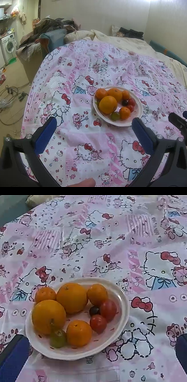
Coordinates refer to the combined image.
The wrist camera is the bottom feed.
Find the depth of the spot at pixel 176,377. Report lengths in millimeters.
208
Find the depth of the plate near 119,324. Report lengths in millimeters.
290
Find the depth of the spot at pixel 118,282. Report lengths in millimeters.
382
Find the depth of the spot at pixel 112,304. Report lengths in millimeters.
321
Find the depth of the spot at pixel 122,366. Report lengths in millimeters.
242
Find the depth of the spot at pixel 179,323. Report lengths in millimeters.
269
